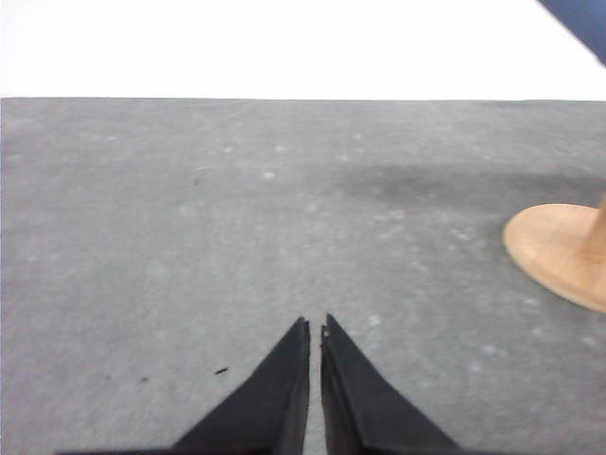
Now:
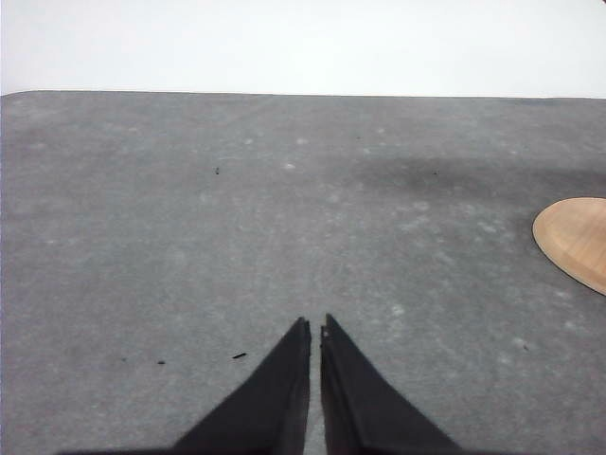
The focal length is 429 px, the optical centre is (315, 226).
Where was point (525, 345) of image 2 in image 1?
[494, 352]
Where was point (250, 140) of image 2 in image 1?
[229, 148]
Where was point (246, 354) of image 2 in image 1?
[228, 370]
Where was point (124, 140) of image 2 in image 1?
[102, 150]
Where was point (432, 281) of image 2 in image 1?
[407, 290]
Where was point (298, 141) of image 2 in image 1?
[277, 149]
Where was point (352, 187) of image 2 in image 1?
[331, 196]
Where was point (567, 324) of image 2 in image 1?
[535, 331]
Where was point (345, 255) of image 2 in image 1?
[324, 266]
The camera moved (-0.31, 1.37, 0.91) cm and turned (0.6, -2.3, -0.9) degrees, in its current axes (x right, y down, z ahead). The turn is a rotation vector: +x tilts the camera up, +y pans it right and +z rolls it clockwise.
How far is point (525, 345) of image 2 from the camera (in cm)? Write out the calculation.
In image 1: (494, 352)
Lens distortion: small
Without the rotation = (494, 352) rotated by (-0.6, 2.3, 0.9) degrees = (513, 362)
Disparity in y = 362 - 345 = 17 px
Pixels from centre = 362 - 226 = 136 px
Depth = (focal length × move down - pixels from centre × move ahead) / disparity = (429 × 1.37 - 136 × 0.91) / 17 = (587.73 - 123.76) / 17 = 463.97 / 17 = 27.3 cm
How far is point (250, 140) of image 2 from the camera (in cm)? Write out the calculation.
In image 1: (229, 148)
Lens distortion: small
Without the rotation = (229, 148) rotated by (-0.6, 2.3, 0.9) degrees = (248, 152)
Disparity in y = 152 - 140 = 12 px
Pixels from centre = 152 - 226 = -74 px
Depth = (focal length × move down - pixels from centre × move ahead) / disparity = (429 × 1.37 - (-74) × 0.91) / 12 = (587.73 - (-67.34)) / 12 = 655.07 / 12 = 54.6 cm
